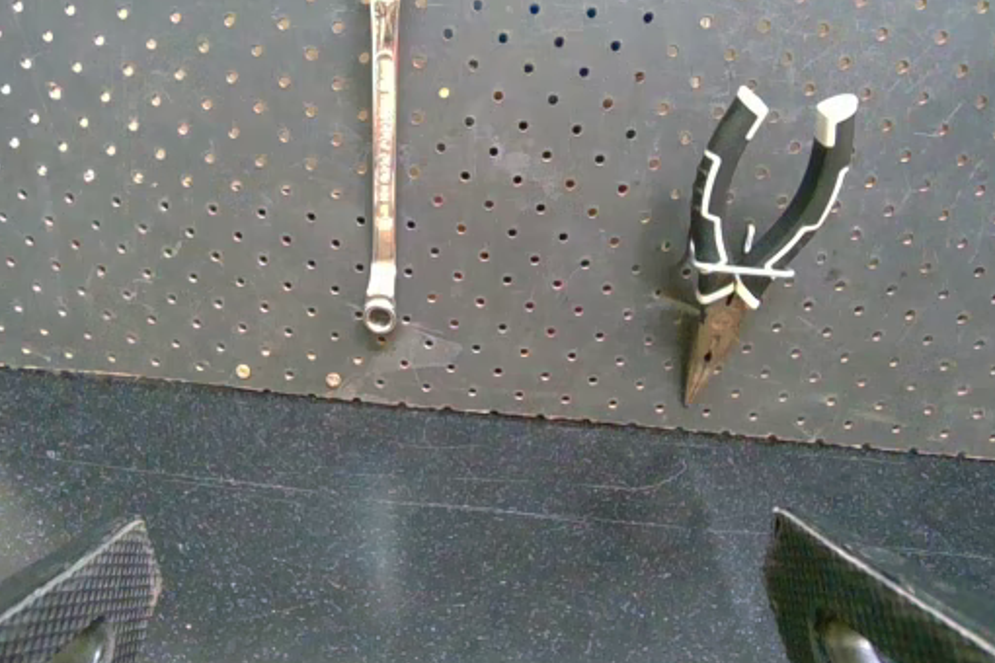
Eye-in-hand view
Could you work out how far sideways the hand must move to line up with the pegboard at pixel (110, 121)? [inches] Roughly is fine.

left 7

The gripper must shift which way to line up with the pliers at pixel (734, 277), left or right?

right

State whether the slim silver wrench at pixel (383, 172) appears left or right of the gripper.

left

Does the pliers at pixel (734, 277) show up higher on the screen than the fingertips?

yes

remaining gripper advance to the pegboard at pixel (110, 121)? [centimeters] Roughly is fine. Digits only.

25

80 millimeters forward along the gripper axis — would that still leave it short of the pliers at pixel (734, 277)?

yes

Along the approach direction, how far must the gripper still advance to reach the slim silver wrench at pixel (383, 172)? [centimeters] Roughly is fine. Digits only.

24

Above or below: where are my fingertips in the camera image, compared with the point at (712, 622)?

above

